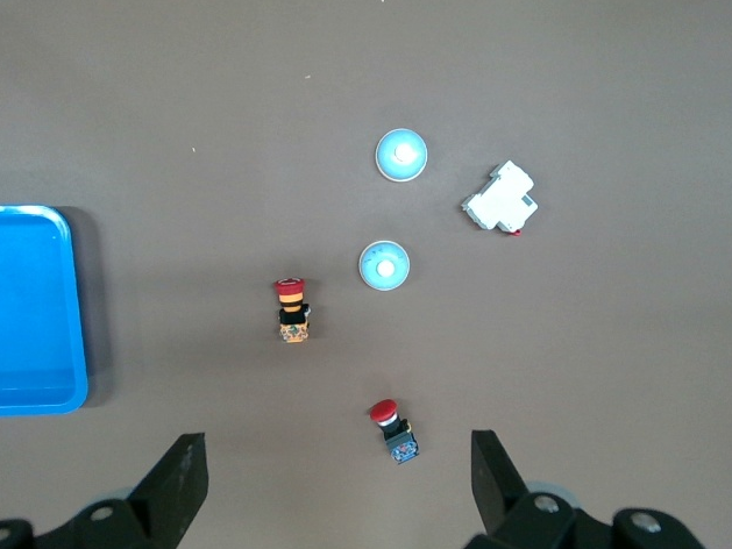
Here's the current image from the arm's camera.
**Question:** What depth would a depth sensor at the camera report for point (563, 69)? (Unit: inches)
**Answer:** Around 21.8 in

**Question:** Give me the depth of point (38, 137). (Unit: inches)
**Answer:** Around 21.7 in

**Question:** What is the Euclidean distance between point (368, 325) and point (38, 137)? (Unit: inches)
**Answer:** Around 18.5 in

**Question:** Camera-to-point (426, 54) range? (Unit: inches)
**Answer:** Around 21.7 in

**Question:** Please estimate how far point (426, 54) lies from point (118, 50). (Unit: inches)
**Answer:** Around 14.7 in

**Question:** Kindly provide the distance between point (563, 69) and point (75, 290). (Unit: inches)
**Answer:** Around 26.0 in

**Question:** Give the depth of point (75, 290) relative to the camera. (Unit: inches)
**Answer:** Around 21.6 in

